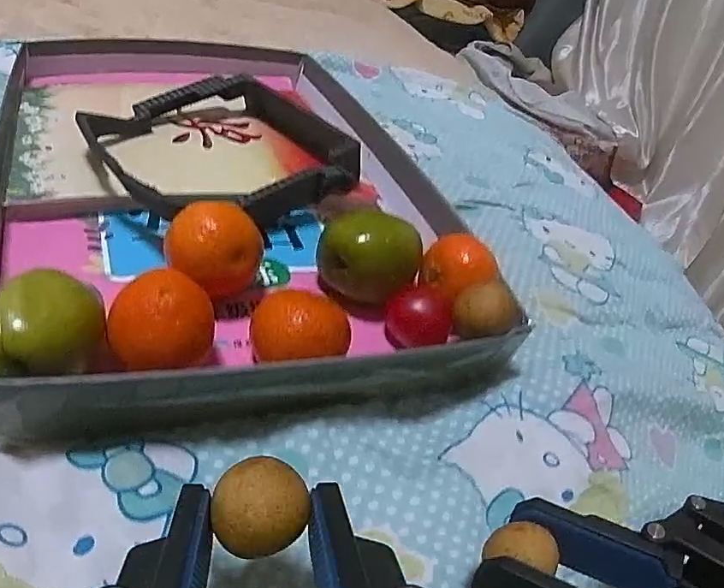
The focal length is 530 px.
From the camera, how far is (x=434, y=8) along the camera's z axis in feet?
4.839

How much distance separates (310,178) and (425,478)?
6.00 inches

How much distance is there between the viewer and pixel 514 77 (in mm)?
1409

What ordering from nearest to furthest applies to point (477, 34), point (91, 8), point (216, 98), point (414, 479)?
point (414, 479)
point (216, 98)
point (91, 8)
point (477, 34)

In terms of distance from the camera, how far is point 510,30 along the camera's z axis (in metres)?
1.631

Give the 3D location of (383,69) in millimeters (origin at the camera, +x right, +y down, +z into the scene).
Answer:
(30, -229, 503)

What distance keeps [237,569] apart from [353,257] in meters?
0.132

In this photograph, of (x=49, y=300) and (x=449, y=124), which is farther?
(x=449, y=124)

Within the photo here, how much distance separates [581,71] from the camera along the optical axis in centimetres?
156.2

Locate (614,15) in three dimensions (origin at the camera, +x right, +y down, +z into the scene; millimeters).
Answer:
(889, -951, 1457)

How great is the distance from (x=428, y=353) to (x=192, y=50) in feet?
0.993

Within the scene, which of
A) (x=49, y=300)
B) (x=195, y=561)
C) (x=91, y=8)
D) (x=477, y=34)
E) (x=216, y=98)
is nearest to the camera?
(x=195, y=561)

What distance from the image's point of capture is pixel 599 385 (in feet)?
0.837

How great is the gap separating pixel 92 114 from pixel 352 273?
0.511 feet

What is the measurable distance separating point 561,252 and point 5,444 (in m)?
0.351

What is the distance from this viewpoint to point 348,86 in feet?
1.483

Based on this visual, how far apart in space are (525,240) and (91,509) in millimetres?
311

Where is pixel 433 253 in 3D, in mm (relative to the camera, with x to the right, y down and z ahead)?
(33, -19, 243)

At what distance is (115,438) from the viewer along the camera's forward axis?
155 millimetres

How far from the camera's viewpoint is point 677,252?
1.279 meters

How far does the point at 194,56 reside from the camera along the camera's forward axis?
35.8 centimetres

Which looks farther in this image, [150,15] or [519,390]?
[150,15]

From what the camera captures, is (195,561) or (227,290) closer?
(195,561)
